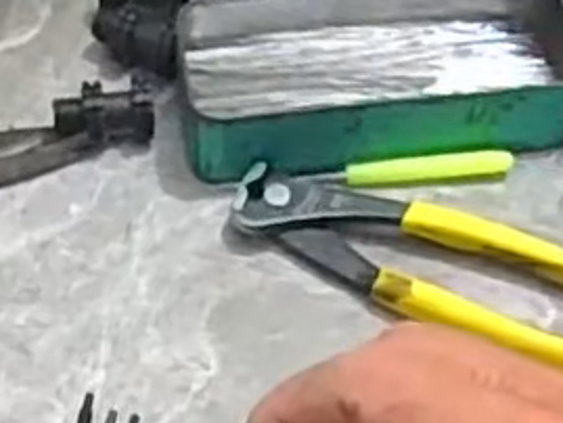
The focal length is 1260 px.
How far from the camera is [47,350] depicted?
43.0cm

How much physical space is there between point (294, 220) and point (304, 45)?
94 millimetres

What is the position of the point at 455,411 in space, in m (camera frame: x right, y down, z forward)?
(0.031, 0.036, 0.225)

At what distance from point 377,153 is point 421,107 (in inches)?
0.95

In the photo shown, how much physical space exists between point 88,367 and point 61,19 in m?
0.175

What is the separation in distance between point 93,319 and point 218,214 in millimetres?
63

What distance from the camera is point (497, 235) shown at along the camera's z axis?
450mm

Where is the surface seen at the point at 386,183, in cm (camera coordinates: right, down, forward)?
(4.0, -1.1, 47.8)

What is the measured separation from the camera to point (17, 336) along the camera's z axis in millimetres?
434

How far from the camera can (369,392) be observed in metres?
0.235

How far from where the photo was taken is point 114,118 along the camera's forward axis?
48.5cm

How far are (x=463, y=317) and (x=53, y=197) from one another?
0.158 metres

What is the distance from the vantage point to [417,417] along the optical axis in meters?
0.228

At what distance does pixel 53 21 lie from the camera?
53.5 centimetres

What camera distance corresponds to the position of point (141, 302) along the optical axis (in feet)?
1.451

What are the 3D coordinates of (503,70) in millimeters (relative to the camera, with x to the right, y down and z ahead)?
(90, -57, 511)

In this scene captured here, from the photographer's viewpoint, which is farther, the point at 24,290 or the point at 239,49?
the point at 239,49

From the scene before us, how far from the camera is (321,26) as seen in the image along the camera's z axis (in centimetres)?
50.8

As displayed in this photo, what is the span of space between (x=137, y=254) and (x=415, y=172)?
10.9cm
